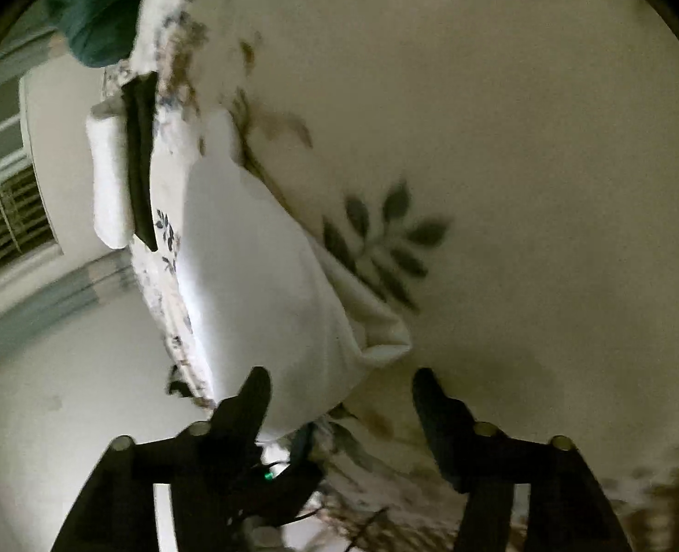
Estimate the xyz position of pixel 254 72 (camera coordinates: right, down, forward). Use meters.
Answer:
(-0.054, -0.130, 0.142)

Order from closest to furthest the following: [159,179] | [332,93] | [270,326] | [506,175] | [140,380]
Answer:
[506,175], [332,93], [270,326], [159,179], [140,380]

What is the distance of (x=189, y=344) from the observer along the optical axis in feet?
1.692

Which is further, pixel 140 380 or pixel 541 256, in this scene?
pixel 140 380

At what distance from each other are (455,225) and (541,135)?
1.85 inches

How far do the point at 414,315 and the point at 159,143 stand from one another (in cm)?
39.7

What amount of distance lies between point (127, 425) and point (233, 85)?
257.4 cm

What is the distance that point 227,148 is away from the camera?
0.184 meters

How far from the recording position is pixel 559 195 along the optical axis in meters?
0.068

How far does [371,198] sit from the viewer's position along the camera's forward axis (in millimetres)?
121

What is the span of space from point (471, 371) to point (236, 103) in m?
0.218

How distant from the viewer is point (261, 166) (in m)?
0.167

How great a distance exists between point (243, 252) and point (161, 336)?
2.619 meters

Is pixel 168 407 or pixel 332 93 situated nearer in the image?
pixel 332 93

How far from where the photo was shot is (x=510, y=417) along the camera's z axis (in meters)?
0.104

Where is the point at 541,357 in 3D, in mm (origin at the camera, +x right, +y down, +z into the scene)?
(80, 30, 89)

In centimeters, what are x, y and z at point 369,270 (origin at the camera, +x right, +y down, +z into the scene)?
(1.5, -0.2, 13.6)

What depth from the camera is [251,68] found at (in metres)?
0.142

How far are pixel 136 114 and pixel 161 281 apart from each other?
350 millimetres

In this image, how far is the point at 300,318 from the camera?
14.6cm

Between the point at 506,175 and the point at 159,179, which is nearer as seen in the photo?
the point at 506,175

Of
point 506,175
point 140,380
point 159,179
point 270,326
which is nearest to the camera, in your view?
point 506,175

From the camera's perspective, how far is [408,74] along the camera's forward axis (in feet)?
0.282
